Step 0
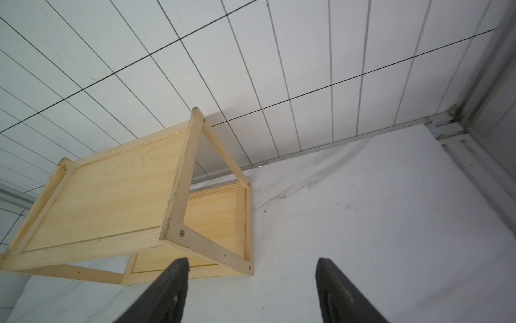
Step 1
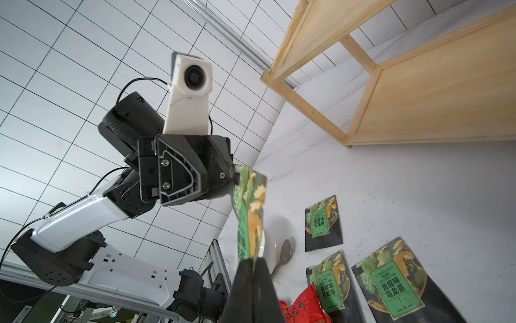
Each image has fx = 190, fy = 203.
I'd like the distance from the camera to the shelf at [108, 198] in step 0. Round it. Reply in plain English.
Looking through the camera, the shelf at [108, 198] in step 0 is about 10 inches away.

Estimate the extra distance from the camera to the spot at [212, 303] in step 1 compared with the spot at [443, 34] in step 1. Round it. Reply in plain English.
The extra depth of the spot at [212, 303] in step 1 over the spot at [443, 34] in step 1 is 5 inches.

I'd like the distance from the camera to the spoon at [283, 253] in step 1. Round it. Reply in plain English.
From where the picture was taken, the spoon at [283, 253] in step 1 is about 16 inches away.

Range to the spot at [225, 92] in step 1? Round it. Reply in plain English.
The camera depth at the spot at [225, 92] in step 1 is 31 inches.

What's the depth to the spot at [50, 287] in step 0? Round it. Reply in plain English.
Looking through the camera, the spot at [50, 287] in step 0 is about 19 inches away.

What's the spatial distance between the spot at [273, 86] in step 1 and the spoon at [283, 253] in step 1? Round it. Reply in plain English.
The straight-line distance between the spot at [273, 86] in step 1 and the spoon at [283, 253] in step 1 is 13 inches.

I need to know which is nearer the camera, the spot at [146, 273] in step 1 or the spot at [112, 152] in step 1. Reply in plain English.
Weighing the spot at [146, 273] in step 1 against the spot at [112, 152] in step 1 for camera distance, the nearer is the spot at [146, 273] in step 1.

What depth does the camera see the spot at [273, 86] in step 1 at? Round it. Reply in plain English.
The z-distance from the camera to the spot at [273, 86] in step 1 is 12 inches.

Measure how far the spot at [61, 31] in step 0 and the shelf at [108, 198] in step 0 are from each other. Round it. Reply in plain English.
The straight-line distance between the spot at [61, 31] in step 0 and the shelf at [108, 198] in step 0 is 10 inches.

